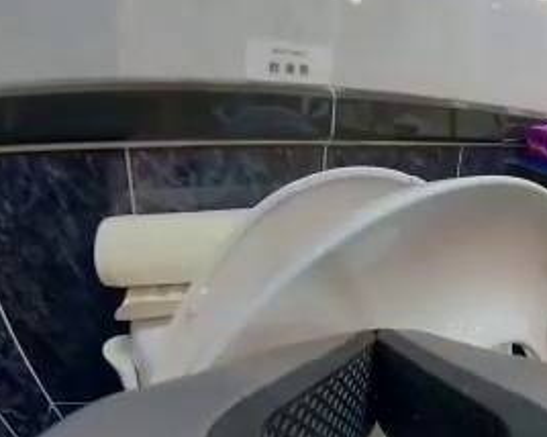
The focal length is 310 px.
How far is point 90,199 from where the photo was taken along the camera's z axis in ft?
1.183

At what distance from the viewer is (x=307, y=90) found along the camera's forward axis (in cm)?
34.6

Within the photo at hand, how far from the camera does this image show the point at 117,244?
12.30 inches

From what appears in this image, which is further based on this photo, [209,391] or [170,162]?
[170,162]

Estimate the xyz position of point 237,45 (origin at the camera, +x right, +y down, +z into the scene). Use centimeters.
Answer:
(-4.8, -18.7, 31.8)

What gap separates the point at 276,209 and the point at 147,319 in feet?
0.618

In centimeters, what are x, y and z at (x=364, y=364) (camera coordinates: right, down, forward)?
(2.8, 5.1, 9.9)

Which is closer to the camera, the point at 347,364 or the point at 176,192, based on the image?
the point at 347,364

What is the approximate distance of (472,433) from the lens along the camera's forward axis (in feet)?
0.194

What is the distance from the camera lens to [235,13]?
0.993 feet

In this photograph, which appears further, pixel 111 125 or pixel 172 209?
pixel 172 209

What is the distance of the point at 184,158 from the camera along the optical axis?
1.177 ft

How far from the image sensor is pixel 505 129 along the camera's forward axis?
1.343 feet

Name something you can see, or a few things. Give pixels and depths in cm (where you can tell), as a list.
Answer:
- lid [280, 213]: 19.6 cm
- seat [427, 252]

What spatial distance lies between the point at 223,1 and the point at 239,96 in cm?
10.8

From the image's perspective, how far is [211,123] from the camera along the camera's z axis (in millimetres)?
346

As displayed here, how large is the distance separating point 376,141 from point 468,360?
13.80 inches

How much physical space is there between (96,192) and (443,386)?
1.273ft
